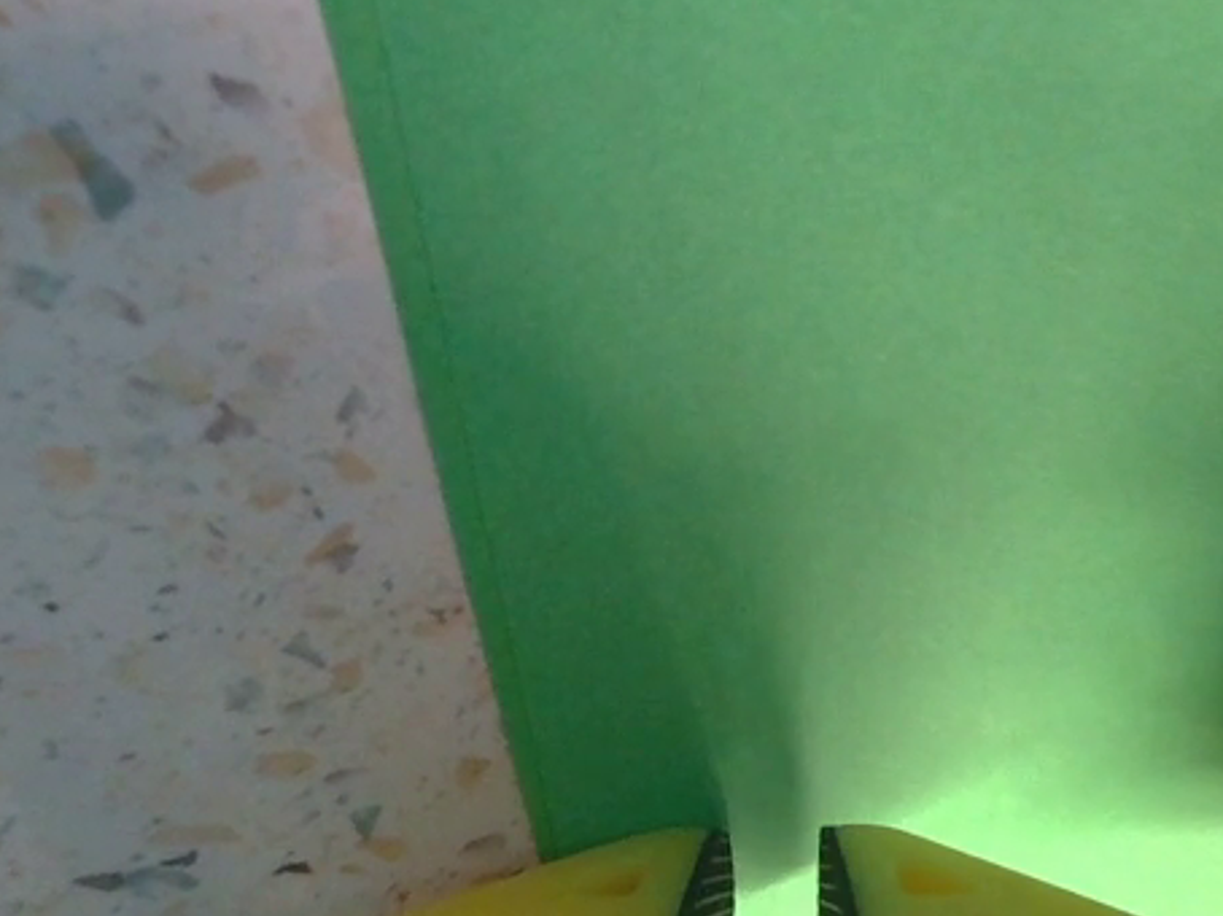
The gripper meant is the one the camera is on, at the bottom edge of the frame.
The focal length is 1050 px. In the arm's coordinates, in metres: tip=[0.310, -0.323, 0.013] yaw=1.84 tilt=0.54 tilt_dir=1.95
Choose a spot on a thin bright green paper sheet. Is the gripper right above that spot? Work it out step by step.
Thin bright green paper sheet: at (957, 268)
Where the gripper would land: (763, 871)
Error right in the image ~ 0.017 m
Error up in the image ~ 0.052 m
Image right, in the arm's axes = (cos(yaw), sin(yaw)) = (cos(1.84), sin(1.84)) = (-0.266, 0.964)
Image up, in the arm's axes = (-sin(yaw), cos(yaw)) = (-0.964, -0.266)
Move = error right * image right + error up * image up = 0.017 * (-0.266, 0.964) + 0.052 * (-0.964, -0.266) = (-0.055, 0.003) m
New position = tip + move = (0.310, -0.323) + (-0.055, 0.003) = (0.255, -0.320) m
Distance to move = sqrt((-0.055)**2 + 0.003**2) = 0.055 m
Lined up (within 0.02 m)? 0.055 >= 0.02, so no
